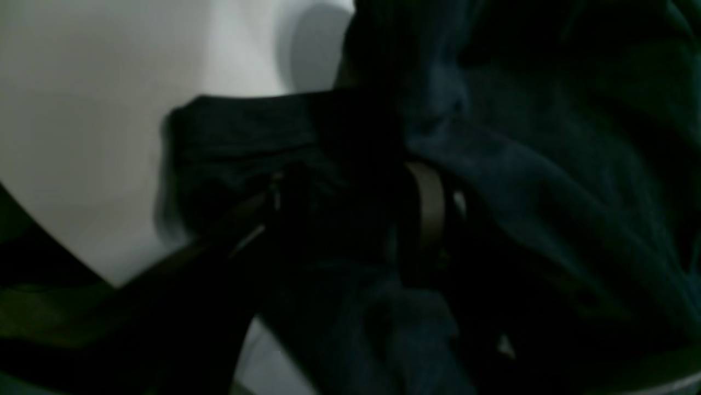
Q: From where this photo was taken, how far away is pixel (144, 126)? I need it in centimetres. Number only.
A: 10
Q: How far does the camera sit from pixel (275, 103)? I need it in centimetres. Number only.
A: 11
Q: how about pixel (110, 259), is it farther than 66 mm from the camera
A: yes
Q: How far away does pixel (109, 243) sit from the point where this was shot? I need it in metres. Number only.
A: 0.10
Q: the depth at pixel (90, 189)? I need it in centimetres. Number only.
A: 10
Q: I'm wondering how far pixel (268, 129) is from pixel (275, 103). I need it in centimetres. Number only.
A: 1
